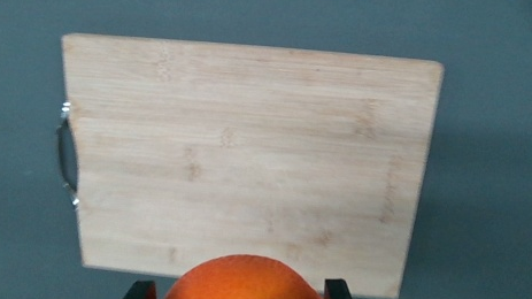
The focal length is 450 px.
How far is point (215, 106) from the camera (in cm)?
39.9
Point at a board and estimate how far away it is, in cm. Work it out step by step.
Location: (284, 154)
Endpoints: (75, 145), (420, 180)
Size in pixels = √((420 − 75)² + (180 − 145)²) = 347 px
Actual size ≈ 32.6 cm
Distance from the camera = focal length × actual size ÷ size in pixels = 450 × 32.6 ÷ 347 = 42.3 cm
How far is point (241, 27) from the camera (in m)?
0.387
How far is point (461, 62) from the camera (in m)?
0.382
